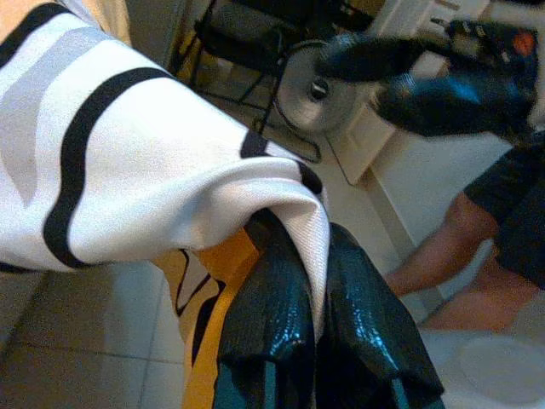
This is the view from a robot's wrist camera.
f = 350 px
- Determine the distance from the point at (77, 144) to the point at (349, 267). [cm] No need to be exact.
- about 8 cm
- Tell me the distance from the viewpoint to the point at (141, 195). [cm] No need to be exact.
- about 8 cm
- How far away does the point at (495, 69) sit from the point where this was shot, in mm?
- about 177 mm
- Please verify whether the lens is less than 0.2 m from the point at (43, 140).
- yes
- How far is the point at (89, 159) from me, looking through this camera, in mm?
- about 94 mm
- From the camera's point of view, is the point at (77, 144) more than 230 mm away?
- no
